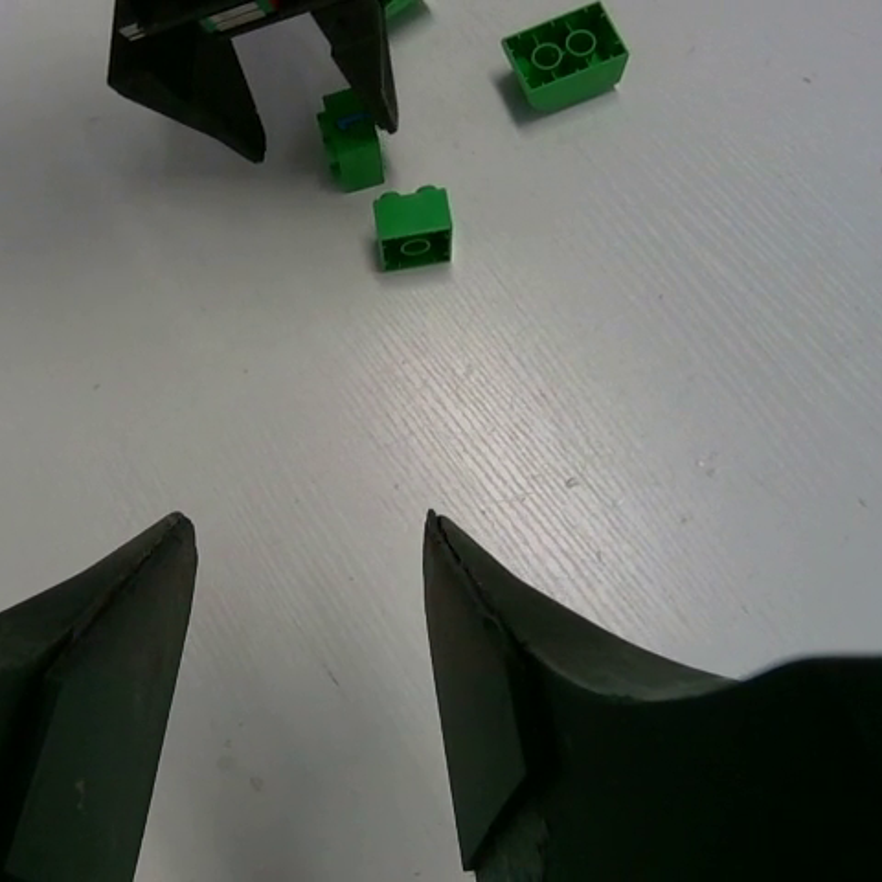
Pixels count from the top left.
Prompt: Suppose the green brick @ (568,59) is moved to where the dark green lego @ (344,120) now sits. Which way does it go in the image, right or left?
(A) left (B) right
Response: A

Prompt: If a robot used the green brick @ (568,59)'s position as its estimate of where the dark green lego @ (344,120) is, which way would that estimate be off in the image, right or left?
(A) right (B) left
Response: A

